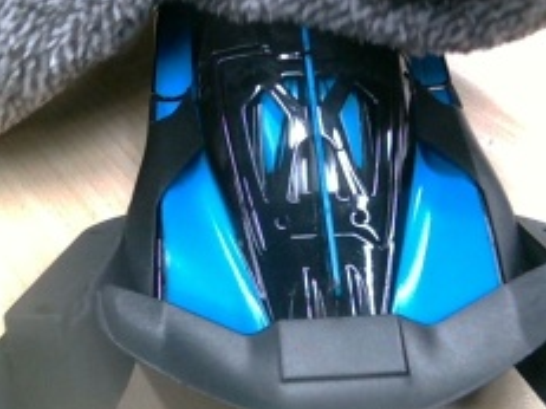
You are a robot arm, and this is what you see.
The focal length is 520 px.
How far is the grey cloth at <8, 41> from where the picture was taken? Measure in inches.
3.6
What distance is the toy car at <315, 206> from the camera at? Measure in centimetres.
7.4
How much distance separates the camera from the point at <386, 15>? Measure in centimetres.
8.9
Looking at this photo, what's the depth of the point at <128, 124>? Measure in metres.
0.132
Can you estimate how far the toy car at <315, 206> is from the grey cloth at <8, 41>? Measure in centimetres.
6.4
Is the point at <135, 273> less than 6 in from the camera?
Yes
